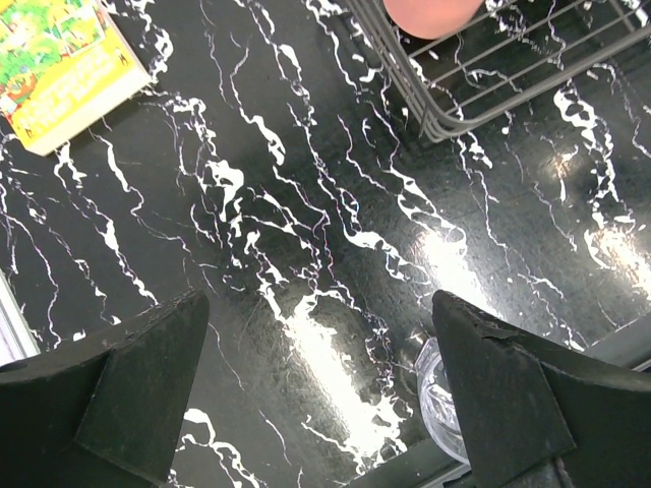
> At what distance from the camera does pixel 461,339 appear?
About 12.0 cm.
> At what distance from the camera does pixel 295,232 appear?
About 36.0 cm.
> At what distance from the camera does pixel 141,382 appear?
About 9.6 cm.
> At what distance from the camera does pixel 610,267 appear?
About 33.7 cm.
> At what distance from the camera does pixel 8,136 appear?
About 38.9 cm.
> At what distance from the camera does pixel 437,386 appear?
About 33.7 cm.
